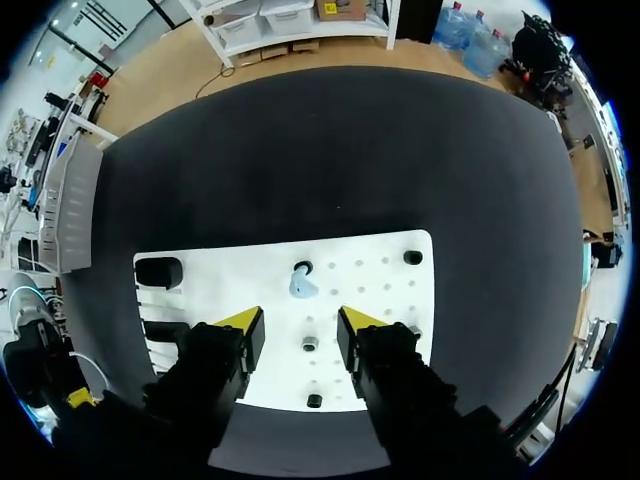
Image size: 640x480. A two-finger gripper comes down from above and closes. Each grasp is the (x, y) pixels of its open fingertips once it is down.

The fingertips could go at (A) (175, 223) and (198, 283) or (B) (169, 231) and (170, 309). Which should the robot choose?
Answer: B

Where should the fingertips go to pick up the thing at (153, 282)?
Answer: [[163, 245], [166, 296]]

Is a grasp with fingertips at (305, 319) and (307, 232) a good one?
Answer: Yes

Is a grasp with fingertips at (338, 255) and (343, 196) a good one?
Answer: No

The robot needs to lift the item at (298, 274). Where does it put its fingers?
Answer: [[280, 276], [334, 277]]

